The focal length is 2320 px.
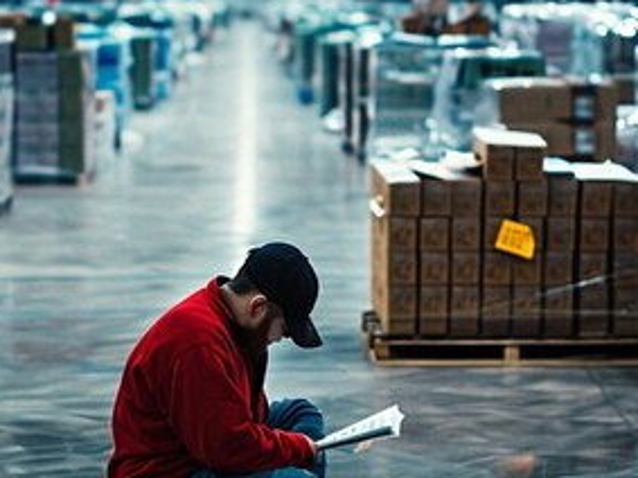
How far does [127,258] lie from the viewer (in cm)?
1672

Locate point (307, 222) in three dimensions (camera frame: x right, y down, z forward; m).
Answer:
(-0.09, -0.14, 19.20)

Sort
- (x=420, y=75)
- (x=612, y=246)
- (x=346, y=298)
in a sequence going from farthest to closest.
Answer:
(x=420, y=75) > (x=346, y=298) > (x=612, y=246)

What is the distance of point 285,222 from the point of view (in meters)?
19.3

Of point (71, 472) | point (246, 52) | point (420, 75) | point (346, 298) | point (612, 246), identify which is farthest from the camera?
point (246, 52)

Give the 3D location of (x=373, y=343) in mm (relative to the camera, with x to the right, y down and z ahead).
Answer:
(282, 546, 12125)

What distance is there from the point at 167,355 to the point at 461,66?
13.4 m

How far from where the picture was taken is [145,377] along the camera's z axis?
7.21 meters

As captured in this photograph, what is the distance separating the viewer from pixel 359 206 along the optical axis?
2058 centimetres

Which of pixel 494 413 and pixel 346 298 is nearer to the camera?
pixel 494 413

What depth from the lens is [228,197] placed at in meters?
21.7

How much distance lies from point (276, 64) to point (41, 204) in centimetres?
4059

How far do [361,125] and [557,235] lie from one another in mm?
14329

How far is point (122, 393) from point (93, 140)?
16.7 metres

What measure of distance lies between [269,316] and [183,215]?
506 inches

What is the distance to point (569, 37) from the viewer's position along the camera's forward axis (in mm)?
26606

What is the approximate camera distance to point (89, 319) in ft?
44.7

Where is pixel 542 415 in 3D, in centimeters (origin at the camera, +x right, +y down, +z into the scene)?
(101, 80, 1051)

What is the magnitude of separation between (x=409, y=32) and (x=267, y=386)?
15.4 meters

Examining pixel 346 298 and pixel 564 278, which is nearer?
pixel 564 278

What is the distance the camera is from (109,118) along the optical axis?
26712 mm

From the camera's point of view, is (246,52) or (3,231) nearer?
(3,231)

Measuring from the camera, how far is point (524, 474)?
9.23 meters
